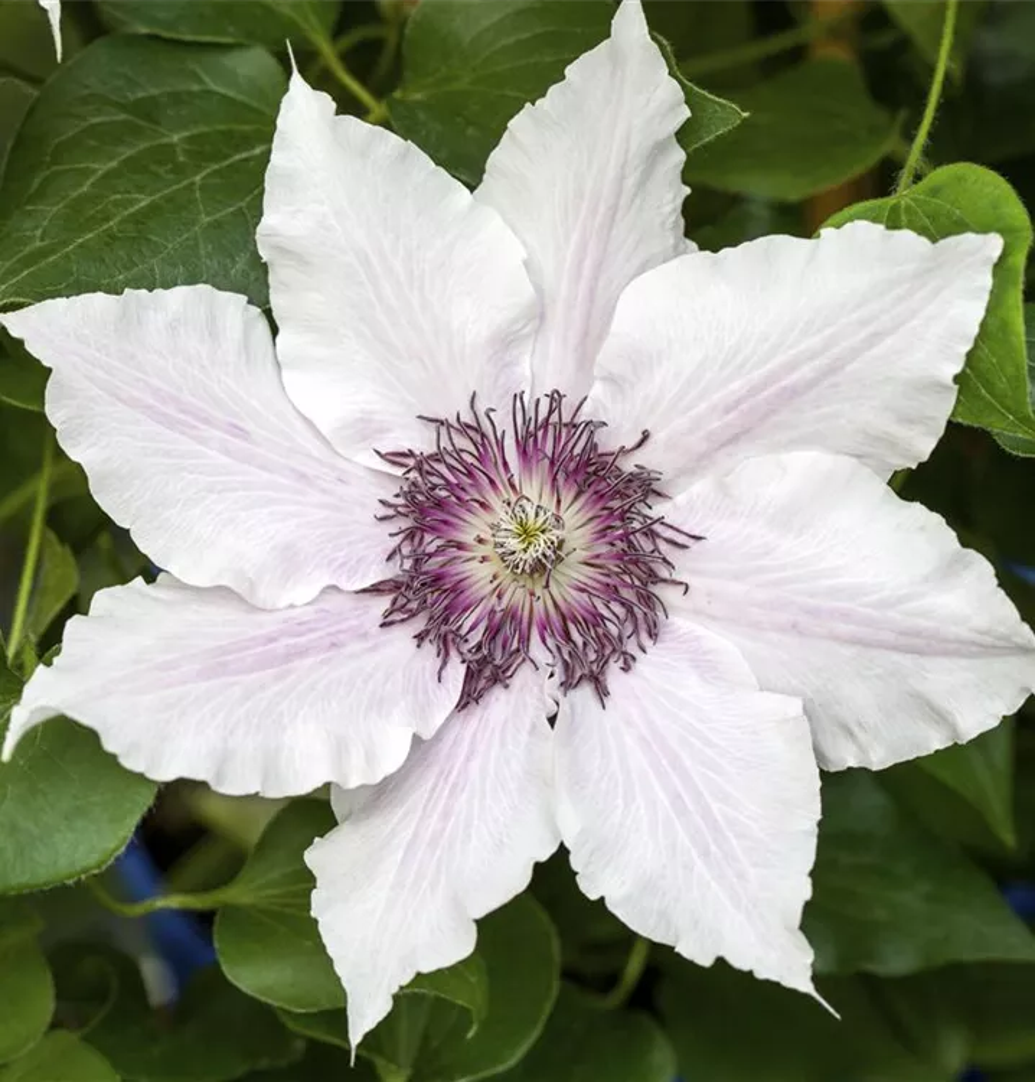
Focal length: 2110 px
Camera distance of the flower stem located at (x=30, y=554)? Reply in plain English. The camera is separated from the flower stem located at (x=30, y=554) by 0.35 m.
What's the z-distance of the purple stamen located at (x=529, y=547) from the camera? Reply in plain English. In camera coordinates, the purple stamen located at (x=529, y=547) has a depth of 0.33 m.
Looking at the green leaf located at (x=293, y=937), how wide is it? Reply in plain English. The green leaf located at (x=293, y=937) is roughly 0.03 m across.
